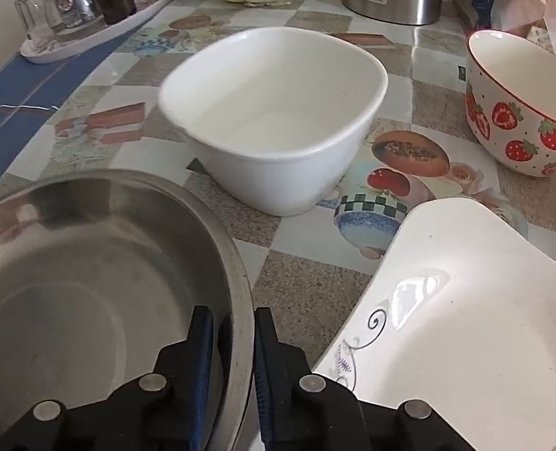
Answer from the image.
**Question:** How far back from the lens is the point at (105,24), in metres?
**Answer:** 0.358

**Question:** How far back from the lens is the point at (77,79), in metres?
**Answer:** 0.304

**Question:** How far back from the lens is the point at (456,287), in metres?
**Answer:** 0.149

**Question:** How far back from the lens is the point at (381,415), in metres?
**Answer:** 0.073

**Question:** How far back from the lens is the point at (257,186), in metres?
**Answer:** 0.161

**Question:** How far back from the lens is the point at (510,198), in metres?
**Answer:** 0.187

